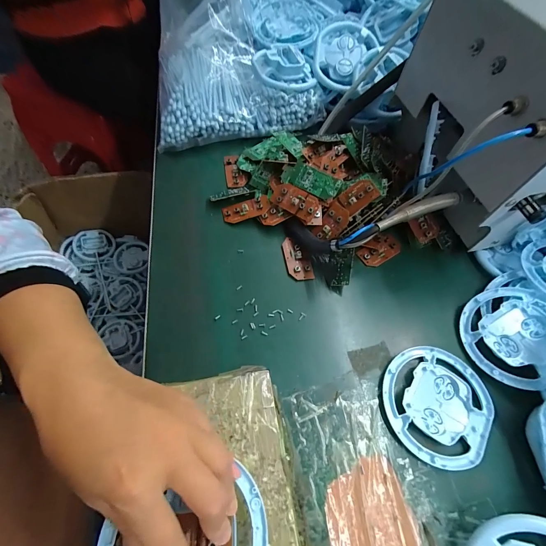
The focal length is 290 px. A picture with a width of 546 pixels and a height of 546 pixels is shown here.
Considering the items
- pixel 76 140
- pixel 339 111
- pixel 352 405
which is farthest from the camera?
pixel 76 140

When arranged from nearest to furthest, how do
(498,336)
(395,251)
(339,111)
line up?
(498,336) < (395,251) < (339,111)

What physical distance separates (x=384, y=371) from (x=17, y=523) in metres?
0.34

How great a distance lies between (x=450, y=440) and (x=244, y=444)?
0.607 ft

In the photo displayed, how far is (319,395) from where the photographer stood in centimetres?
27.7

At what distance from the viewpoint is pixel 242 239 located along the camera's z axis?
1.161 ft

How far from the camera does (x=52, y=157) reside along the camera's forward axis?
970 millimetres

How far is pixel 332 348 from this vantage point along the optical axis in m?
0.30

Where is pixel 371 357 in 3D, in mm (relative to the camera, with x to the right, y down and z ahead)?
(101, 87, 298)

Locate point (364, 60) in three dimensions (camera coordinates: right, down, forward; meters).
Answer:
(0.133, -0.308, 0.420)

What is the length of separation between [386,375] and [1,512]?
0.35 meters

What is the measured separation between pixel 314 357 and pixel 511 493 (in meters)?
0.20

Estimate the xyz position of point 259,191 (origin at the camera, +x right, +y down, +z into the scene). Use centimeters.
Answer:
(-1.8, -10.6, 37.7)

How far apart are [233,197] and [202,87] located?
0.570 feet

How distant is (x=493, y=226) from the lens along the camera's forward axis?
31.3cm

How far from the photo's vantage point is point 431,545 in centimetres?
23.0

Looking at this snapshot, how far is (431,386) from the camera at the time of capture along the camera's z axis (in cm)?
28.5

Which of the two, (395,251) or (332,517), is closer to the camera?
(332,517)

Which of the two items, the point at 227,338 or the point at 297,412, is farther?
the point at 227,338

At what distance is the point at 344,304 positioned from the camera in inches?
12.92

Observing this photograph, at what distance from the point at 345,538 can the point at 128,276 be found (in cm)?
74.1

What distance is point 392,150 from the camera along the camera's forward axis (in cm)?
39.8

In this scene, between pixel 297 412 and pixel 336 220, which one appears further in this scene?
pixel 336 220
